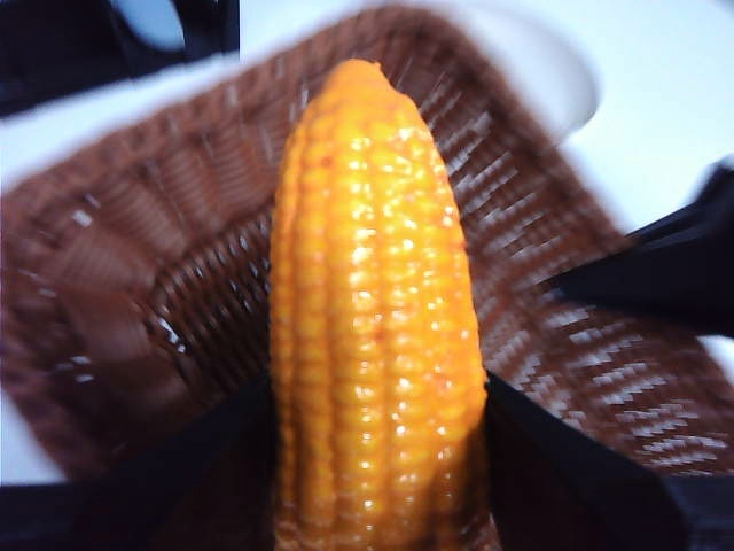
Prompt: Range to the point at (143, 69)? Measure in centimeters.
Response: 43 centimeters

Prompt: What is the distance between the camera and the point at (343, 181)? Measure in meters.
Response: 0.09 meters

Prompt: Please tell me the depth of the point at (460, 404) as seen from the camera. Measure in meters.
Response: 0.09 meters

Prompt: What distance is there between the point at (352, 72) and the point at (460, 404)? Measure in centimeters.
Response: 7 centimeters

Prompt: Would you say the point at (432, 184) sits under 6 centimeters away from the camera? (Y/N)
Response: N

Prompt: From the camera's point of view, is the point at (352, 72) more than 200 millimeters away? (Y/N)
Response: N

